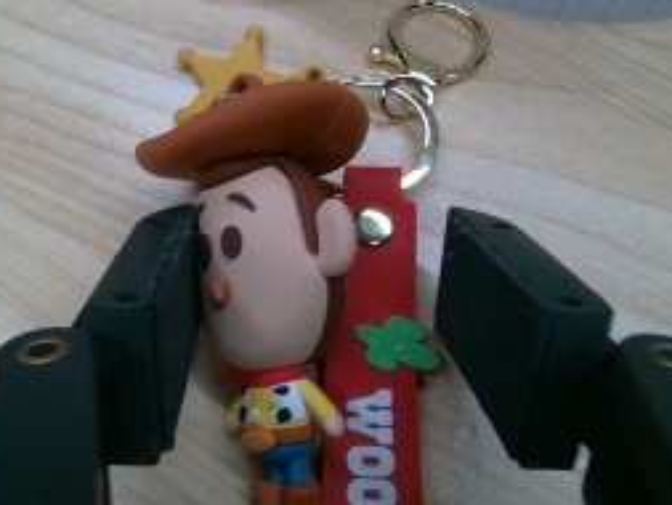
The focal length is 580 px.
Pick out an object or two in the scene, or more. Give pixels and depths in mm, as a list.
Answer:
- single red strap [381,381]: 101 mm
- clasp [428,46]: 134 mm

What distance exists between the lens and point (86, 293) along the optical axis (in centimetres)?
10.7

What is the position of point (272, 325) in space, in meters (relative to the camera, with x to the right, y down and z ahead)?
(-0.010, 0.011, 0.085)

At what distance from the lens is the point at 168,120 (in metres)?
0.122

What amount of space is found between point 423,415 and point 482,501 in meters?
0.016

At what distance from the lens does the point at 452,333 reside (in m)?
0.103

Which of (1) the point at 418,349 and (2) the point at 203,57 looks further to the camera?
(2) the point at 203,57

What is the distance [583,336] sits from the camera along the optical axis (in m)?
0.071

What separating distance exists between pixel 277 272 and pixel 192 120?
0.024m

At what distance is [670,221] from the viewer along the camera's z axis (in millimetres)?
123

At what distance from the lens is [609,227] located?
12.1 centimetres

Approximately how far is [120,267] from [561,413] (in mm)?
58

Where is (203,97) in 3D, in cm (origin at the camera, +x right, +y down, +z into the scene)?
(-2.9, -3.4, 12.1)

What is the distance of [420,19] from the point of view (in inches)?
5.38

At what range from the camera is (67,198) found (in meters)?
0.113

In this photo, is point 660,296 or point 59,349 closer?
point 59,349

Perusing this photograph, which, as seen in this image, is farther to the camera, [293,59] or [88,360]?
[293,59]

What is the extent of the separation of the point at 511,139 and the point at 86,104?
0.093 meters
